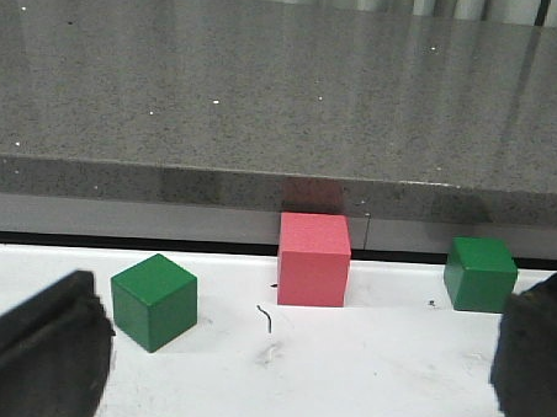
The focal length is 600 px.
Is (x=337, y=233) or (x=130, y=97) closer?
(x=337, y=233)

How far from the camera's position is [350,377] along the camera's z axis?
0.476 m

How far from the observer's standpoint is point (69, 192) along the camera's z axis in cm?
56.4

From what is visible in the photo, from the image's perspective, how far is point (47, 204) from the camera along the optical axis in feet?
1.882

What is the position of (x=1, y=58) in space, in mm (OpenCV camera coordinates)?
(-325, -178, 732)

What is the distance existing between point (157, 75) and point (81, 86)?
0.290ft

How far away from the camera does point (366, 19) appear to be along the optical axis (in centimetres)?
102.7

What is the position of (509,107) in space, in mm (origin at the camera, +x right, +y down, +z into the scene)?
(284, -124, 726)

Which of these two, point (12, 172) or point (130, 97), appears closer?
point (12, 172)

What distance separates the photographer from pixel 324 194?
558 mm

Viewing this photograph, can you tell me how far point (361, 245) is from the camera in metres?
0.593

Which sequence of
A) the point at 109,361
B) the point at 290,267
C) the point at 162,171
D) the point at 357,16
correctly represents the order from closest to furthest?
the point at 109,361 → the point at 290,267 → the point at 162,171 → the point at 357,16

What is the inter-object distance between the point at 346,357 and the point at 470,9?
0.823 m

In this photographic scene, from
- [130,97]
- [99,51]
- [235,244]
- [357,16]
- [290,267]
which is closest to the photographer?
[290,267]

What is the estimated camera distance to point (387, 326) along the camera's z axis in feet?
1.722

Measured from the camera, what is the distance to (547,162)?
60.6 centimetres

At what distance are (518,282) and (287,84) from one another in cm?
35.1

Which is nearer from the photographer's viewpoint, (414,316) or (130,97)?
(414,316)

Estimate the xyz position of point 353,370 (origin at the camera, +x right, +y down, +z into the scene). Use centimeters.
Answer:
(5.9, 12.8, 48.0)

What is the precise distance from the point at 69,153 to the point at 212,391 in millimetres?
250

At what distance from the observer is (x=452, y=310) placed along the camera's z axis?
1.791ft

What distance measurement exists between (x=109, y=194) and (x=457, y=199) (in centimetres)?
32.3

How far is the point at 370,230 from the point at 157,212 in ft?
0.668
